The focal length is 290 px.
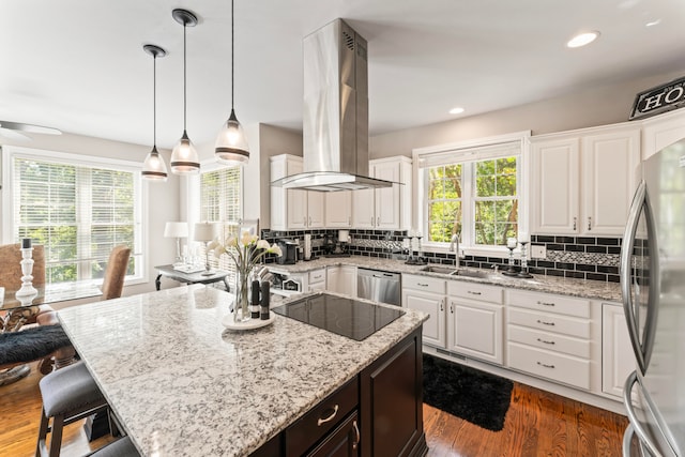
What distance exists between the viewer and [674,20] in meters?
1.76

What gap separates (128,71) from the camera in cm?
239

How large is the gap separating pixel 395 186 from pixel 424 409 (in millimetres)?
2446

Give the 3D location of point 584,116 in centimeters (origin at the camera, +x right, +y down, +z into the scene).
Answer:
(233, -108, 276)

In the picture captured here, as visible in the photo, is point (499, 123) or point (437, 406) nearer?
point (437, 406)

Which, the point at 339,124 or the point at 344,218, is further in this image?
the point at 344,218

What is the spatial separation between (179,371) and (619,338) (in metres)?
2.88

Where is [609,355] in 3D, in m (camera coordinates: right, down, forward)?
(2.03, 0.97, 2.18)

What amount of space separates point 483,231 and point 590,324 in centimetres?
144

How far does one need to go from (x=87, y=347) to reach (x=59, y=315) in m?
0.75

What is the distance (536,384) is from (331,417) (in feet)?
7.79

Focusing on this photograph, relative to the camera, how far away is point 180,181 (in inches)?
201

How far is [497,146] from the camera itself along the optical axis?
3229 mm

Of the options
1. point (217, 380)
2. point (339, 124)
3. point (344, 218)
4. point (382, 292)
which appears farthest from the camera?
point (344, 218)

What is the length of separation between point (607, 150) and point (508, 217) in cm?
109

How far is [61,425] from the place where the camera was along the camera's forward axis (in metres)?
1.31

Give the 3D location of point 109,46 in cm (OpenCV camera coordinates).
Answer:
(-166, -130, 204)

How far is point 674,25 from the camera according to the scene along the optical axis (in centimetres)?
180

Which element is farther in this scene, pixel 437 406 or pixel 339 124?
pixel 437 406

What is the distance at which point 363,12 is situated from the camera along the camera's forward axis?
5.62 ft

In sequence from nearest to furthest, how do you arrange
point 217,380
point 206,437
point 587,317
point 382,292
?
point 206,437 → point 217,380 → point 587,317 → point 382,292

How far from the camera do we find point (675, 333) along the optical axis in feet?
2.66

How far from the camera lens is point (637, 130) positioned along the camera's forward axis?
2.27 meters
